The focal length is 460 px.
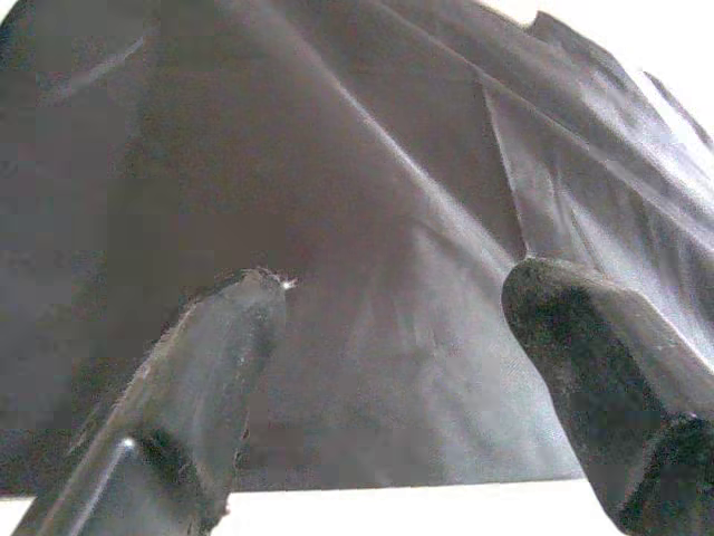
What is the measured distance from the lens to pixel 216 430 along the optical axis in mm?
65

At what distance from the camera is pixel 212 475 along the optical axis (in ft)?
0.21

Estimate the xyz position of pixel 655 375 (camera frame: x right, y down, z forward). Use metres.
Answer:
(0.040, 0.015, 0.060)

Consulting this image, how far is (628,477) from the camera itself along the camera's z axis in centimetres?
6.4

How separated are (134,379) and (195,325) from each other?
0.038 ft

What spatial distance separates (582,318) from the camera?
0.242 ft

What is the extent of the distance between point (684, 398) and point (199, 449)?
6.4 centimetres

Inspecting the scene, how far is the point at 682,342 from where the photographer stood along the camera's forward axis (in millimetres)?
66

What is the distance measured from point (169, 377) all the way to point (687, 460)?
2.65 inches

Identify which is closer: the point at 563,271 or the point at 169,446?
the point at 169,446

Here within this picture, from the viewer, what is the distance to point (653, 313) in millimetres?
69

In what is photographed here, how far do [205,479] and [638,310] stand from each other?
0.07 m

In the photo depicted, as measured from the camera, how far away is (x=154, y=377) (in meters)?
0.06

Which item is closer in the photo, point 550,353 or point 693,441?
point 693,441

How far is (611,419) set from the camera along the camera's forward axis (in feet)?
0.22

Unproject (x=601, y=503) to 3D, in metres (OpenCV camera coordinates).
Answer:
(0.038, 0.037, 0.069)

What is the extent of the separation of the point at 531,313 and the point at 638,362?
29mm

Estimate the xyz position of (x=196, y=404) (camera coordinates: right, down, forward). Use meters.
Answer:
(-0.021, 0.019, 0.060)

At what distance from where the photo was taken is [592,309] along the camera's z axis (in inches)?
2.82
